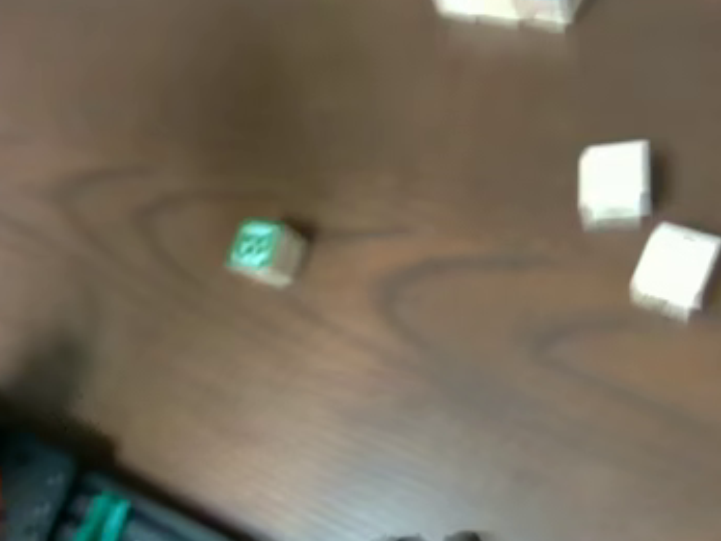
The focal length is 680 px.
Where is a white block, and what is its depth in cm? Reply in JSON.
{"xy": [616, 163], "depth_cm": 34.4}
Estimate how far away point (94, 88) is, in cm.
54.9
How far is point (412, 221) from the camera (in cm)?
41.3
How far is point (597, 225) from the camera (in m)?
0.370
